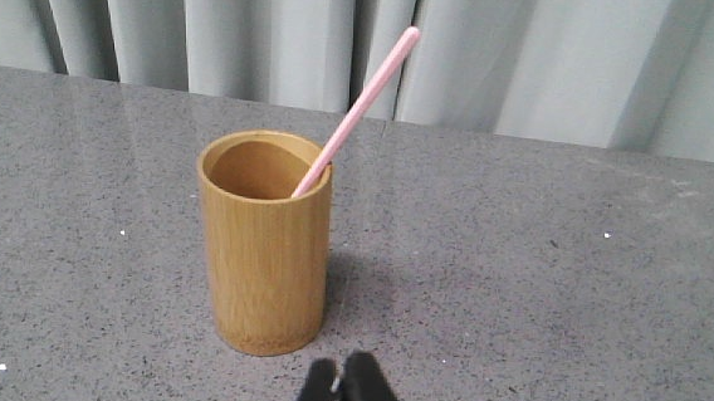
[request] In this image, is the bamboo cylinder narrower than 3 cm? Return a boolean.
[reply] False
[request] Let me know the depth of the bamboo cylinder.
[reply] 34.6 cm
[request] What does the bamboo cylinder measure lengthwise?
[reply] 14.8 cm
